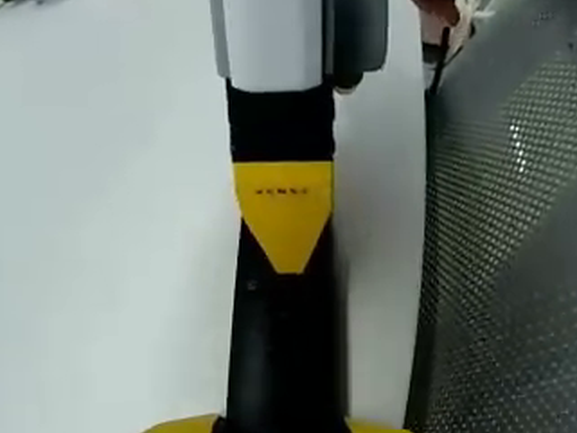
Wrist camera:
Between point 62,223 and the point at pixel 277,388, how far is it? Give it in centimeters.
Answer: 13.8 centimeters
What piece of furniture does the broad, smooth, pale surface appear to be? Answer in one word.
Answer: Table
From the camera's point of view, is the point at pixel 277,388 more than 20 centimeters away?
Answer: No
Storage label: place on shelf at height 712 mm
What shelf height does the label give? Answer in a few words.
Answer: 712 mm
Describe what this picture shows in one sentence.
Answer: A black and yellow device with a pale grey part at its top end extends over a smooth white surface, with a grey perforated panel on the right.
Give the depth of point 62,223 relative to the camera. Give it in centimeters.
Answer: 16.9 centimeters
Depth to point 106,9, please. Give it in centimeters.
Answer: 33.1 centimeters
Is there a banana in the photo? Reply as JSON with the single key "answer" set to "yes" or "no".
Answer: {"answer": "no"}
